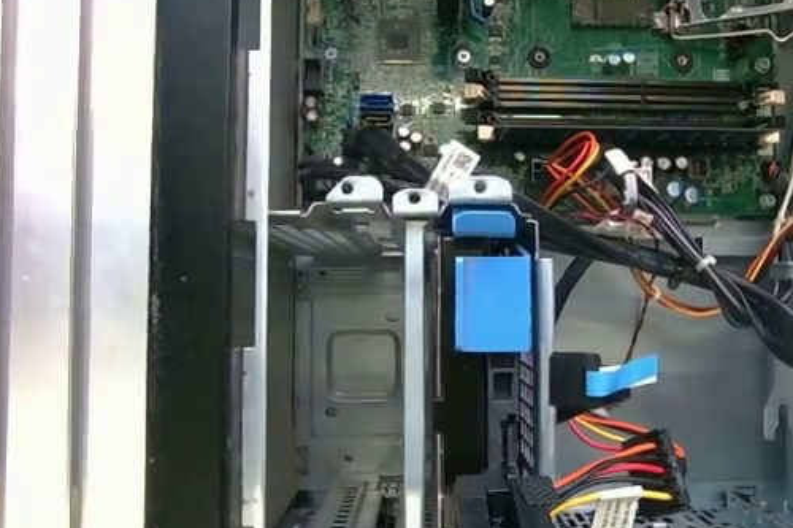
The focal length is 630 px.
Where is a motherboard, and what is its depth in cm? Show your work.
Position in the image: (492, 7)
Edge pixels: (305, 35), (775, 48)
Apparent span = sqrt((775 - 305)^2 + (48 - 35)^2) = 470 px
Real span: about 24.2 cm
Depth = focal length * real span / apparent span = 630 * 24.2 / 470 = 32.4 cm
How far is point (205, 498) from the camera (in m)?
0.15
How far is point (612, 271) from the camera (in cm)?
33.4
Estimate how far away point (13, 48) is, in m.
0.32
